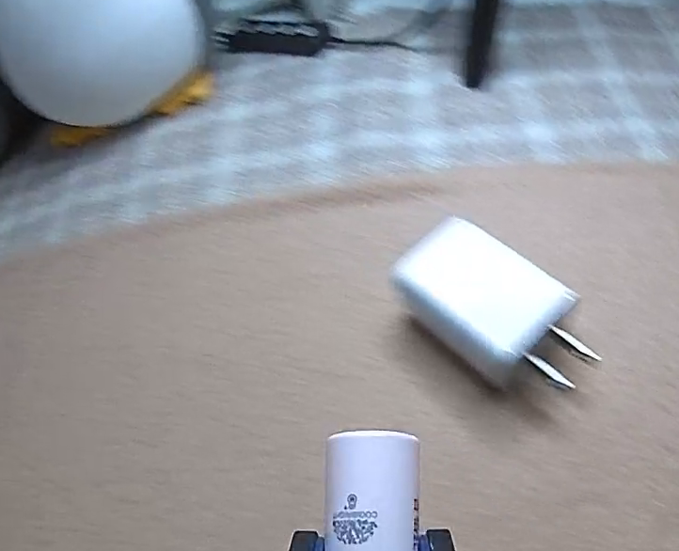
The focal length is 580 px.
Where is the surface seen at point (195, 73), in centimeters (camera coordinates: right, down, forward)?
(-8.1, -11.7, 31.0)

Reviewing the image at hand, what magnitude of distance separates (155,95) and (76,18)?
0.066 m

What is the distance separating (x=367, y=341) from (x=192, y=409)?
2.64 inches

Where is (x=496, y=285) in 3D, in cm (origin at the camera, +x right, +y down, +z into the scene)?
(4.7, 0.2, 17.3)

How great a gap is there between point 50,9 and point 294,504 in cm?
25.4

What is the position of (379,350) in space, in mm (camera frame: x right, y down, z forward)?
(14, 25, 196)

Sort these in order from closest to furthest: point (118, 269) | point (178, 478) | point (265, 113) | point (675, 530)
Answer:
point (675, 530) → point (178, 478) → point (118, 269) → point (265, 113)

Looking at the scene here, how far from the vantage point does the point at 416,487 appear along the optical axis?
11.2cm

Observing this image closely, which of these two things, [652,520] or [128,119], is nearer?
[652,520]

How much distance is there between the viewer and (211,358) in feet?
0.689

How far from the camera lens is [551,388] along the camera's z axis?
173mm

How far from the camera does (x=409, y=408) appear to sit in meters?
0.181

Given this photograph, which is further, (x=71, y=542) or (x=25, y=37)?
(x=25, y=37)

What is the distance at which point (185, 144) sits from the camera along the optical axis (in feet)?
0.961

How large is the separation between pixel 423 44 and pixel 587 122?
0.102 meters

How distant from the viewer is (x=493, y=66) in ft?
0.899

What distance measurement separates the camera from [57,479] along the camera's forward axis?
19.8 cm

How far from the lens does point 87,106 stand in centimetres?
29.2

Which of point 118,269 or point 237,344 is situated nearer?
point 237,344

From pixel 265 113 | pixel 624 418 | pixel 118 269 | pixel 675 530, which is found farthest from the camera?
pixel 265 113

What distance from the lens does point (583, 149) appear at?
9.07 inches

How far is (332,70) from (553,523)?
0.244 metres

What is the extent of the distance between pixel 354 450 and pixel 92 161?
0.267m
